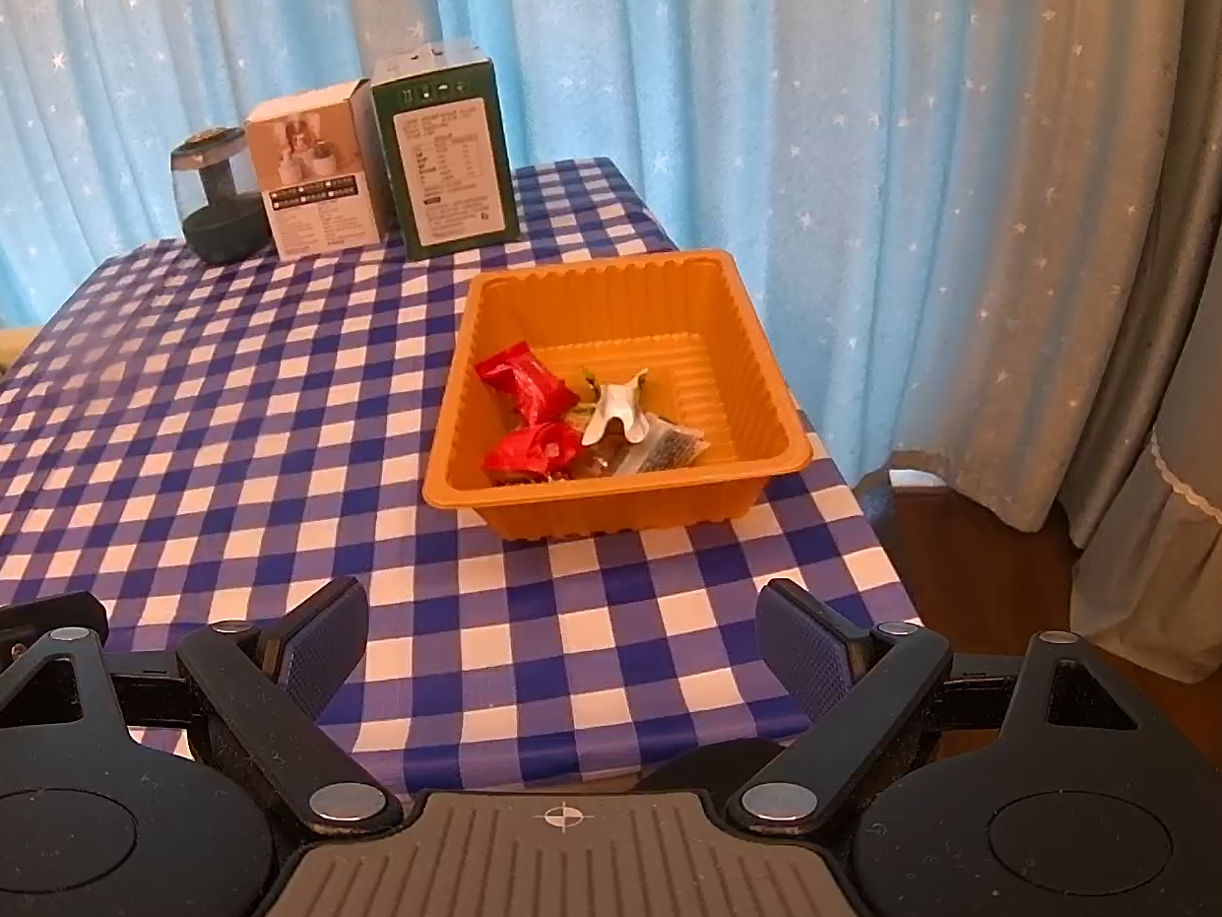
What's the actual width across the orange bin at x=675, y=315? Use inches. 8.6 inches
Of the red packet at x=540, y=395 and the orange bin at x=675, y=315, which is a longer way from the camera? the orange bin
